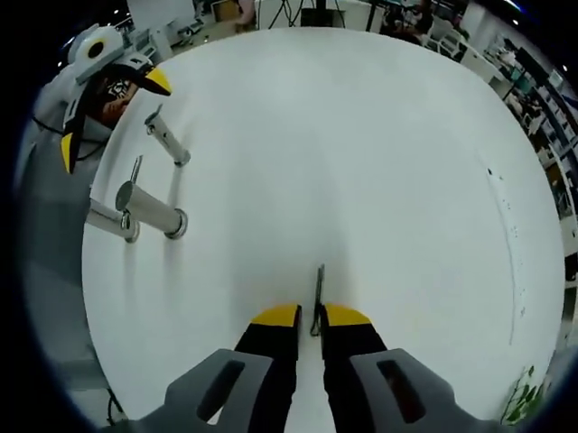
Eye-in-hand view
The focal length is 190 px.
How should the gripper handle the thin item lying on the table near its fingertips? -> It should close its fingertips gently around the item's narrow sides and then lift it straight up.
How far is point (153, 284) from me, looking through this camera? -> 123 millimetres
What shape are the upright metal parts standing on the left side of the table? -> They are cylindrical, like short posts.
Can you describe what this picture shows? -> A wide-angle view shows a gripper with yellow-tipped black fingers over a white table, with a thin metal item near its tips, metal cylinders on the left, another yellow-and-black gripper at the upper left, and a busy workspace in the background.
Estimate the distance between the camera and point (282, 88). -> 191 millimetres
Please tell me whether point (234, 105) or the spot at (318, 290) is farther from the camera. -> point (234, 105)
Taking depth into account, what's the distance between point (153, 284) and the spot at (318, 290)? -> 136 millimetres
